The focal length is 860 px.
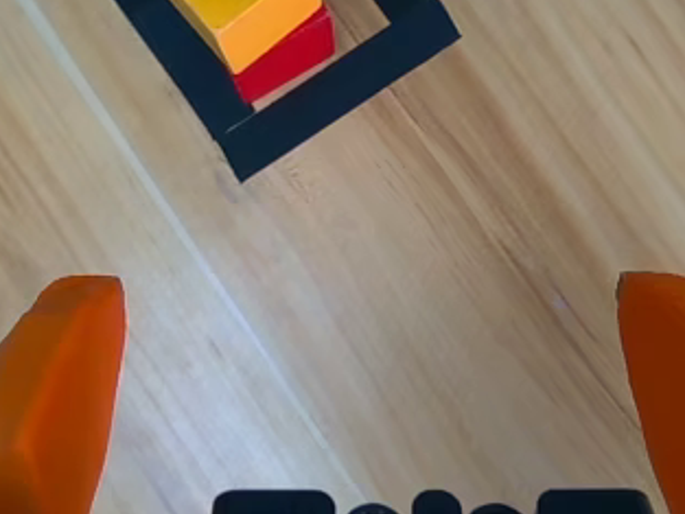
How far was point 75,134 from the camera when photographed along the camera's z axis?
0.333 metres

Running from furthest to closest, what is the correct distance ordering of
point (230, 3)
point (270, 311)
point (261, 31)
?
point (270, 311)
point (261, 31)
point (230, 3)

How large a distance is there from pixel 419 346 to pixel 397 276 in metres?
0.027

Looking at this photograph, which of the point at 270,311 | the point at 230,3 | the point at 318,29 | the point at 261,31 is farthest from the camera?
the point at 270,311

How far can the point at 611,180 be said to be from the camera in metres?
0.324

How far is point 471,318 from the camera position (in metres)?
0.321

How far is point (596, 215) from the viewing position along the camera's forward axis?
0.323 meters

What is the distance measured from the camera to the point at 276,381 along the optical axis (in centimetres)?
32.1

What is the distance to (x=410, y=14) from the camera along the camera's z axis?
13.14 inches

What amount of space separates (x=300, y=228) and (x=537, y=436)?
11.7 centimetres

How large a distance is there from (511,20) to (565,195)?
0.234 feet

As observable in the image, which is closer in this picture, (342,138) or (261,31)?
(261,31)

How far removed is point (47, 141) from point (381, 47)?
135 mm

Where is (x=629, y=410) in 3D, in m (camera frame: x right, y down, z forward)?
(0.106, 0.056, 0.316)

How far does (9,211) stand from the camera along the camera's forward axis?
331mm

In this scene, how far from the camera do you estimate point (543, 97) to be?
1.078 feet

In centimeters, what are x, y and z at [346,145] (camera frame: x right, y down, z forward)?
(0.2, -4.3, 32.9)

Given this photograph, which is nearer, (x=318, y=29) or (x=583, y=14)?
(x=318, y=29)

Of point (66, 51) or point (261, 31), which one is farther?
point (66, 51)

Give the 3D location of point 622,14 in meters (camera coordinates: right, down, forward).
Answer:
(0.108, -0.094, 0.331)

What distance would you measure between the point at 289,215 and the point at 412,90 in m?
0.067

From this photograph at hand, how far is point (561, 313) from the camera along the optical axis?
0.320 metres

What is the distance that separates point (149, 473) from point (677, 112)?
0.241m
